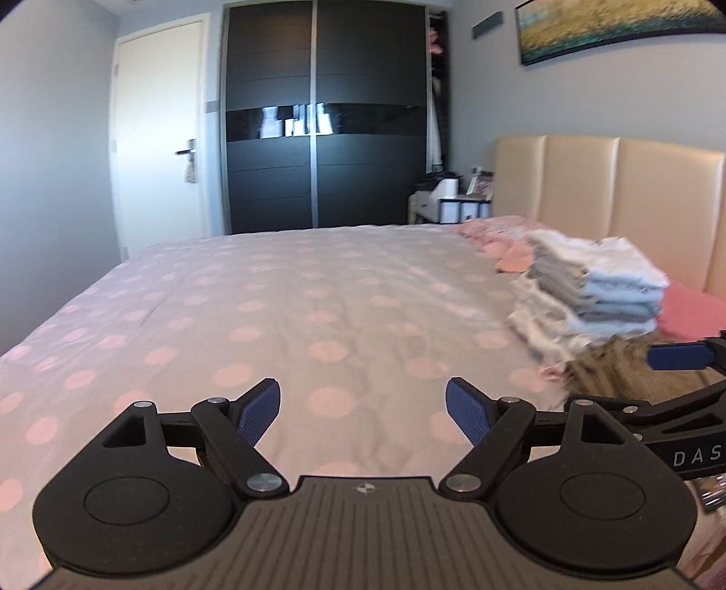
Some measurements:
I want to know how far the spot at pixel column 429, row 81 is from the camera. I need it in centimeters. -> 215.0 centimeters
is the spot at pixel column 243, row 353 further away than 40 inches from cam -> no
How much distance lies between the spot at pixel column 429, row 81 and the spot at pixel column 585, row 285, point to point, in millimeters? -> 2390 millimeters
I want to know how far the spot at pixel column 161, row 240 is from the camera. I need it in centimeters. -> 221.3 centimeters
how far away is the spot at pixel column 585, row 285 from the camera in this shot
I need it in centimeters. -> 43.2 centimeters
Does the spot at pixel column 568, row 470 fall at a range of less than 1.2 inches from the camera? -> no
